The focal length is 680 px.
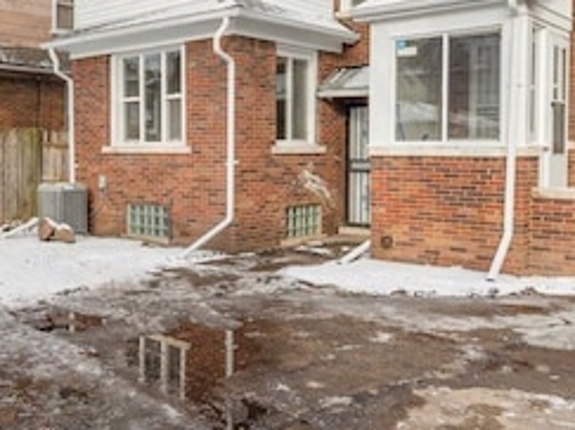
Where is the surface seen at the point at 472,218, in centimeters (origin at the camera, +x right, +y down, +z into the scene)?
(231, -1, 933)

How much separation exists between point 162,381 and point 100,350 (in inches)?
36.7

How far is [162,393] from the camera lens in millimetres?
4777

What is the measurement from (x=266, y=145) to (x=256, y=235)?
1.43 metres

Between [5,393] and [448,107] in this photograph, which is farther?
[448,107]

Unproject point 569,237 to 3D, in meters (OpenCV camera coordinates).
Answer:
(3.29, 0.20, 8.84)

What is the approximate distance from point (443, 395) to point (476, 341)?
1475 millimetres

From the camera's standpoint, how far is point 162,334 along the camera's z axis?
20.5 ft

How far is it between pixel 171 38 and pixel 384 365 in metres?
7.14

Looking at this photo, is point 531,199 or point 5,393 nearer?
point 5,393

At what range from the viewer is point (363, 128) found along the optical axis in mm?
12368

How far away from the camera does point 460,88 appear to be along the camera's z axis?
9387 mm

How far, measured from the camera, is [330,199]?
1229cm

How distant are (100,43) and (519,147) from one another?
7148 mm

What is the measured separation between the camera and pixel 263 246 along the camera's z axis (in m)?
10.9

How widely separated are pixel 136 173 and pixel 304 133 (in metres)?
3.01

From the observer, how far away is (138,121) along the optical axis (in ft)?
38.5

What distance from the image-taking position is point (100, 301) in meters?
7.42

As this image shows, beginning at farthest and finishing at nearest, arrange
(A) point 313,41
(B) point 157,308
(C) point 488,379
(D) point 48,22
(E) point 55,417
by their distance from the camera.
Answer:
(D) point 48,22
(A) point 313,41
(B) point 157,308
(C) point 488,379
(E) point 55,417

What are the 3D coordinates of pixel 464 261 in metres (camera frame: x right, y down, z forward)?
(2.21, 0.53, 9.37)

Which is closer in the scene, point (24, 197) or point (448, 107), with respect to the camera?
point (448, 107)

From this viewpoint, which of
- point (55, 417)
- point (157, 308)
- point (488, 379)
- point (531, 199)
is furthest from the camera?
point (531, 199)

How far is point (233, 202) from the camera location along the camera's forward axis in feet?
34.1
